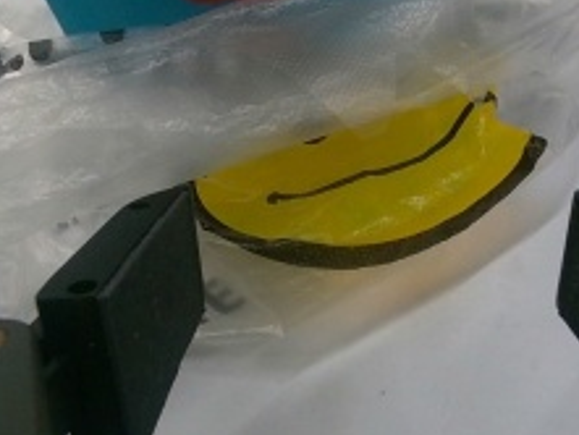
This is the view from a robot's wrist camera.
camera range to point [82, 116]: 13.5 centimetres
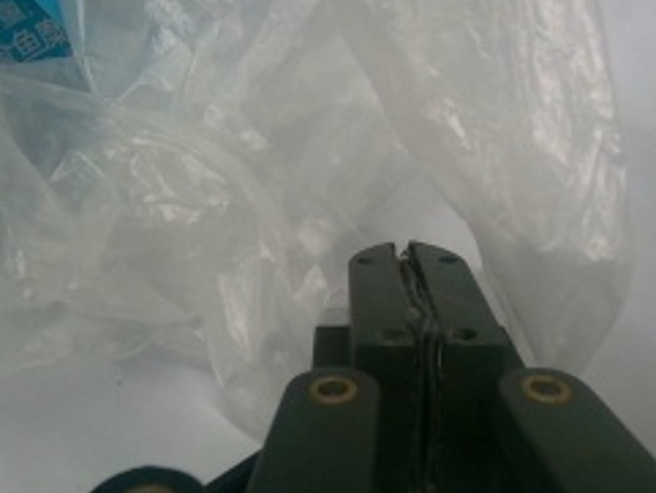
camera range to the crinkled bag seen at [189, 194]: 11.2 centimetres
